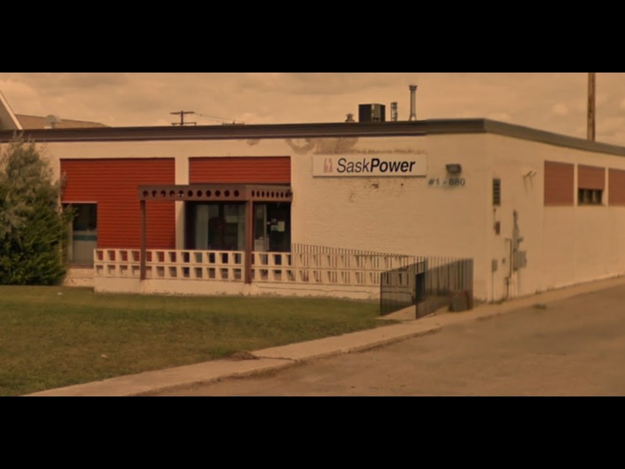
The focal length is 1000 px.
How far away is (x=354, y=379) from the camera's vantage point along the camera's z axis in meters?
14.7

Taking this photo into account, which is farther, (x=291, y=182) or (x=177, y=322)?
(x=291, y=182)

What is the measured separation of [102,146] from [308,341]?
17557mm

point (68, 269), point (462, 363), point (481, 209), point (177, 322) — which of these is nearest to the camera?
point (462, 363)

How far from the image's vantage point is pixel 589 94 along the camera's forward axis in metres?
45.6

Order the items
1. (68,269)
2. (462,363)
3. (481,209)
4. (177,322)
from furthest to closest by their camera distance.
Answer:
(68,269) → (481,209) → (177,322) → (462,363)

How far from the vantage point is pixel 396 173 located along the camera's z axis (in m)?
30.1

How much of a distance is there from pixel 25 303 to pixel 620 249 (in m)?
26.8

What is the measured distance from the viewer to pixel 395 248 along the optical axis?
3011 centimetres

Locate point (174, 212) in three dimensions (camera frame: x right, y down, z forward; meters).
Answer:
(-4.62, -0.72, 33.44)

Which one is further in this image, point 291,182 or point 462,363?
point 291,182

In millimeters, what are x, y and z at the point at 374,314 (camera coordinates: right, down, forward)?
(1531, 1954, 24584)

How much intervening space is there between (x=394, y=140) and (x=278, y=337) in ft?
40.2

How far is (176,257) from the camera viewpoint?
30637 millimetres

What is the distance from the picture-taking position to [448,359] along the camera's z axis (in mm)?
17094

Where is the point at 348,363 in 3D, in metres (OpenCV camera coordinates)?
(0.59, 2.14, 16.51)

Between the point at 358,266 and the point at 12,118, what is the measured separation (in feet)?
63.4

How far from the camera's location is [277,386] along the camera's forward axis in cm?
1409

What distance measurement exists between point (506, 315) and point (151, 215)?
13392 millimetres

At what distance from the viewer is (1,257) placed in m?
33.5

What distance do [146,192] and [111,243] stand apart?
4.12 metres

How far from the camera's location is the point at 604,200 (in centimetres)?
4059
